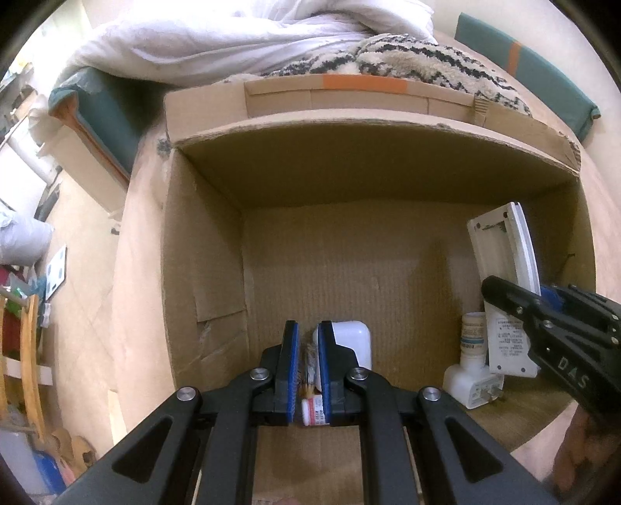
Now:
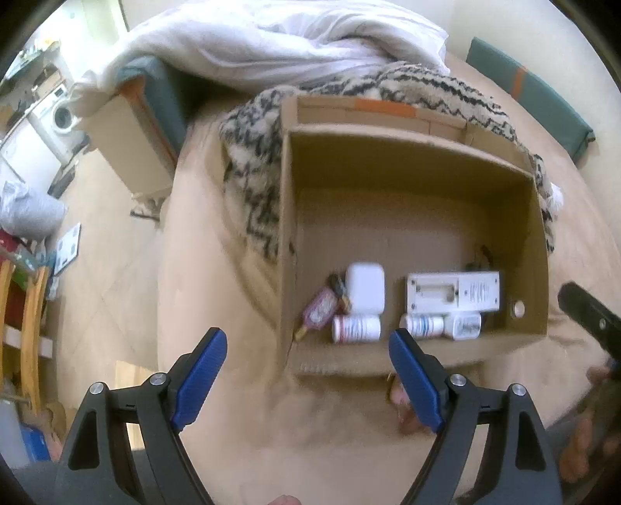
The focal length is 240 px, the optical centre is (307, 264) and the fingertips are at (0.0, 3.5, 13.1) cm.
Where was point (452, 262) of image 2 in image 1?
[470, 300]
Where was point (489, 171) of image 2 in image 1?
[521, 165]
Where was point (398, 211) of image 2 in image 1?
[391, 231]
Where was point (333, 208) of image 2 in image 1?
[292, 238]
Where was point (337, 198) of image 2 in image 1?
[299, 222]
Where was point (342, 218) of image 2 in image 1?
[306, 252]
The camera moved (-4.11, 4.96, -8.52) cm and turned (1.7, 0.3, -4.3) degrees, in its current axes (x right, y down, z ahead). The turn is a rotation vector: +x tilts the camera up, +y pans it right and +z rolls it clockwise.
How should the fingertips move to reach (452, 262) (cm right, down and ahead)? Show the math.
Same point in image 1: (470, 300)
Lens distortion: too large to triangulate
Estimated depth: about 26.4 cm
Right of the camera: about 18.3 cm
Down from the camera: about -0.2 cm
Offset = (right, down, depth) - fingertips = (18.3, -0.2, 26.4) - (0.0, 3.5, 13.1) = (18.3, -3.7, 13.3) cm
Is that point where the fingertips would close? no
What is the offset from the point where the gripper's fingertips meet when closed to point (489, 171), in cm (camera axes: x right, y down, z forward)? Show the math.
Same point in image 1: (521, 165)
Lens distortion: too large to triangulate
Estimated depth: about 19.0 cm
Right of the camera: about 19.7 cm
Down from the camera: about -10.1 cm
Offset = (right, down, depth) - fingertips = (19.7, -10.1, 19.0) - (0.0, 3.5, 13.1) = (19.7, -13.6, 5.9) cm
Is that point where the fingertips would close? no
